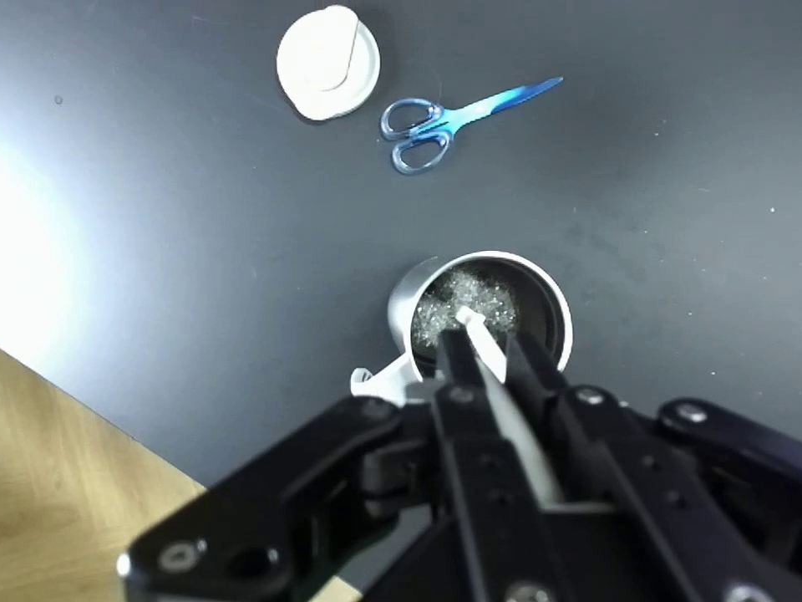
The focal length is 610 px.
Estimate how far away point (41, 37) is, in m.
0.532
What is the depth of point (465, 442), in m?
0.103
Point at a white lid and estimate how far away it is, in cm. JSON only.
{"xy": [327, 51], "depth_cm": 51.6}
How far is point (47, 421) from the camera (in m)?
1.293
